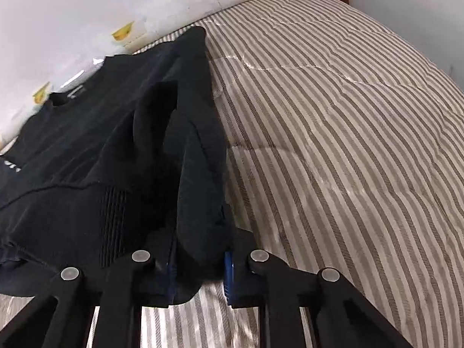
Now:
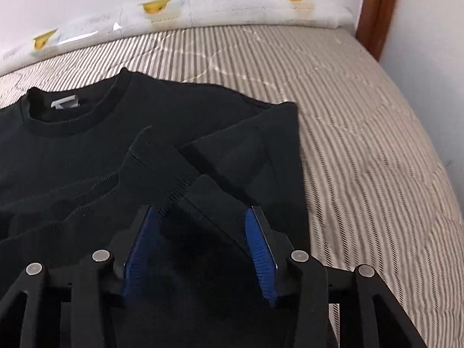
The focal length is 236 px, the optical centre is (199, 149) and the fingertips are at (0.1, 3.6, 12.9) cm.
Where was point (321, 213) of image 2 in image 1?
[297, 149]
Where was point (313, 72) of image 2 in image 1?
[272, 31]
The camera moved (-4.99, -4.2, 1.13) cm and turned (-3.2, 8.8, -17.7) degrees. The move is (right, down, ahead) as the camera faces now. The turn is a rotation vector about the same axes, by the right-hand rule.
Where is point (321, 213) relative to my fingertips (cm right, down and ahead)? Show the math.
Match in image 1: (297, 149)
Lens distortion: too large to triangulate
Depth ≈ 16.7 cm
Right of the camera ≈ 9.8 cm
Down from the camera ≈ 5.2 cm
Offset = (right, down, depth) - fingertips = (9.8, 5.2, 16.7) - (0.1, 3.6, 12.9) = (9.7, 1.6, 3.8) cm
Between the fingers? no
